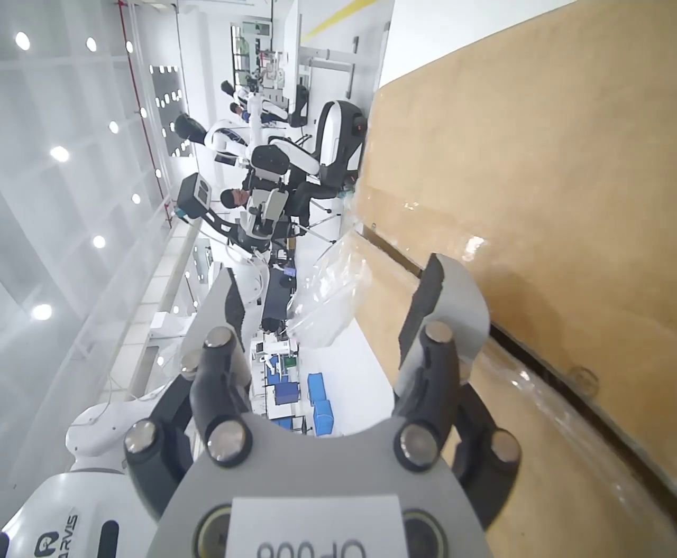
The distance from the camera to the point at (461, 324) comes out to 0.08 m.
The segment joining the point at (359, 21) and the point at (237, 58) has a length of 4.67 m.
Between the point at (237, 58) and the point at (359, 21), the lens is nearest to the point at (359, 21).
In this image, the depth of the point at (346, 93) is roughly 2.25 m.
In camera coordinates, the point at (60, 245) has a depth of 3.60 m.
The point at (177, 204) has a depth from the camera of 0.36 m.
